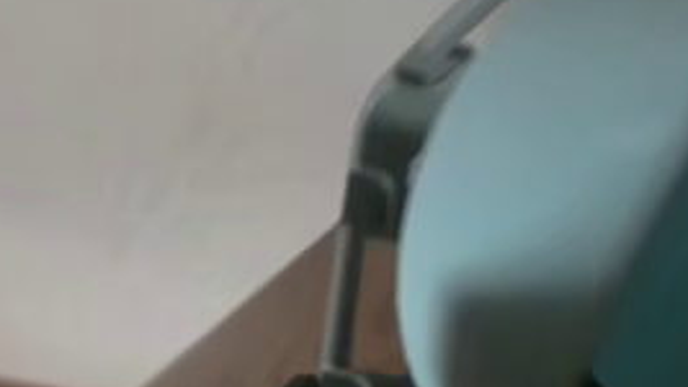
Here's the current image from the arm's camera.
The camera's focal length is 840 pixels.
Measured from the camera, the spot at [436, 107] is 14.5 in away.
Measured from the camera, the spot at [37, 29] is 19.4 in away.
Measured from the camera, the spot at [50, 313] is 37.6 in away.
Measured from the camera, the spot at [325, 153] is 22.9 in away.
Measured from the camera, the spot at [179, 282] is 32.5 in away.
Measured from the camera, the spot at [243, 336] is 34.5 in away.
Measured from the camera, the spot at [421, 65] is 13.9 in away.
